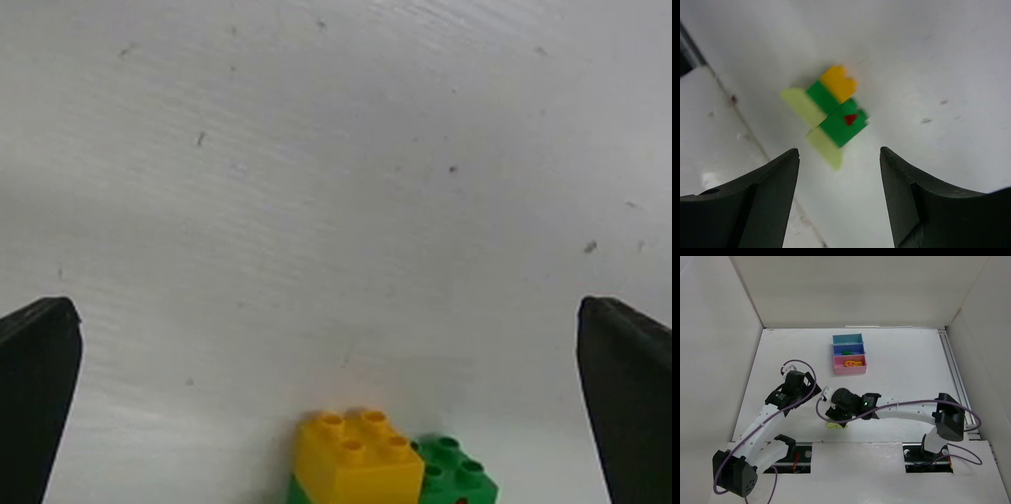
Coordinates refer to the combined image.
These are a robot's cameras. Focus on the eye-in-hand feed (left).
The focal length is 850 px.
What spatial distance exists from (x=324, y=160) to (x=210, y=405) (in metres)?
0.09

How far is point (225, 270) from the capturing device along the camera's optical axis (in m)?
0.26

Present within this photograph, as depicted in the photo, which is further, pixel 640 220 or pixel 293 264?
pixel 640 220

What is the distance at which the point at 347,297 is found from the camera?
276mm

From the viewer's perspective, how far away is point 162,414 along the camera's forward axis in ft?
0.86

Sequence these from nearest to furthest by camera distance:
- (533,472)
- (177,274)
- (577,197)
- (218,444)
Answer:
(177,274)
(218,444)
(577,197)
(533,472)

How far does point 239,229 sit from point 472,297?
9.1 centimetres

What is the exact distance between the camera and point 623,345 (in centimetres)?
12.5

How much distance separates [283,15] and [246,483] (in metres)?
0.15

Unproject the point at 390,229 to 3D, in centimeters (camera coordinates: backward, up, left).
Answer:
(-27.4, 0.7, -1.8)

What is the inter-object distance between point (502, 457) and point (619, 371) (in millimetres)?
210

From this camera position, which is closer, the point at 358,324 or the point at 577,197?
the point at 358,324

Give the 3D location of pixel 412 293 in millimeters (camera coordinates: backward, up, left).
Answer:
(-285, -14, -26)

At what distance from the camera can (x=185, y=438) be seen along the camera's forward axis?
268mm

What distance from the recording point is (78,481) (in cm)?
25.8

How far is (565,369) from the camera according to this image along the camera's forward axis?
0.33 m

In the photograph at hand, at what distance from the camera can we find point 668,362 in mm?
108
